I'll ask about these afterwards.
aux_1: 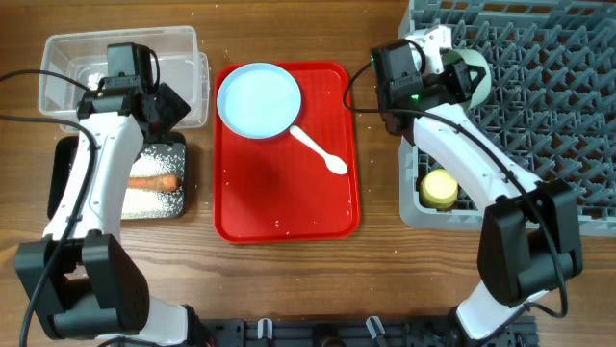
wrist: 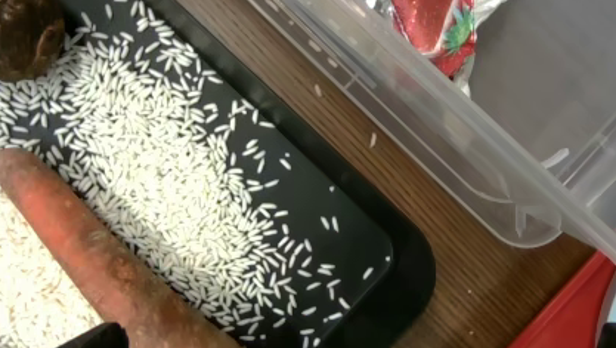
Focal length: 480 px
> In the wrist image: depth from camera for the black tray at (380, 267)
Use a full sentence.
The z-distance from the camera to the black tray at (380, 267) is 22.2 centimeters.
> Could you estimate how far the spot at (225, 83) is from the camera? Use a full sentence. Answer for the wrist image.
The camera is separated from the spot at (225, 83) by 22.1 centimeters.
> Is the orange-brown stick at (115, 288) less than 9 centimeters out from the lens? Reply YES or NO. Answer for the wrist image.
NO
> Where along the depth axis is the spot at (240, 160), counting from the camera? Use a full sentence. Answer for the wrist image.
In camera coordinates, the spot at (240, 160) has a depth of 22.1 centimeters.
